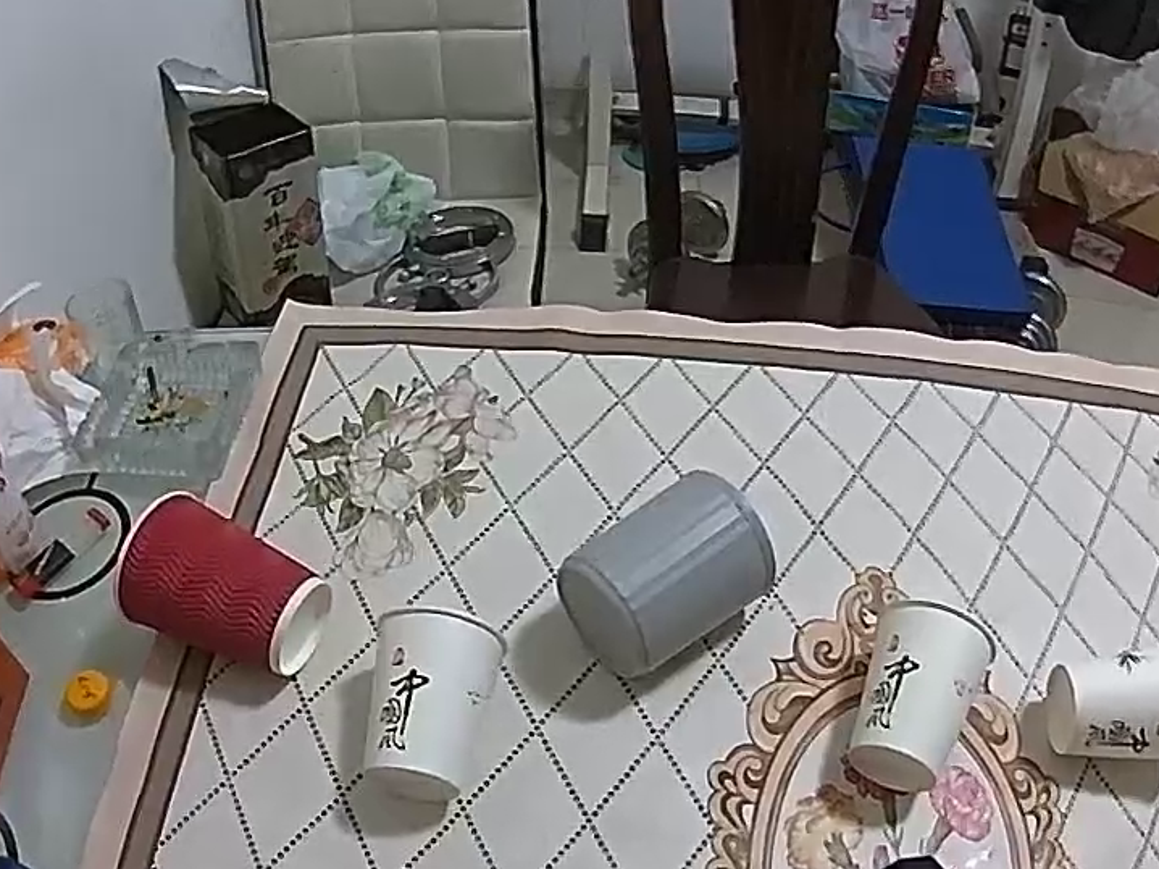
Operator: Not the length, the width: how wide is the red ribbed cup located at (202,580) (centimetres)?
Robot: Maybe 7.5 centimetres.
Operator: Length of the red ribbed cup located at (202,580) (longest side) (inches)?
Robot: 5.1 inches end to end.
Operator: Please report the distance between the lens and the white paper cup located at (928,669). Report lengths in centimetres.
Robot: Around 49.0 centimetres.
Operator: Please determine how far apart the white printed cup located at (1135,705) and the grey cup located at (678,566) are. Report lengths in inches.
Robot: Around 11.3 inches, point to point.
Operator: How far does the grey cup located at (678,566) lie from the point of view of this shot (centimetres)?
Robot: Roughly 53.2 centimetres.
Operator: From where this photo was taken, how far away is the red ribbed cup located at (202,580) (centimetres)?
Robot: Depth: 56.2 centimetres.
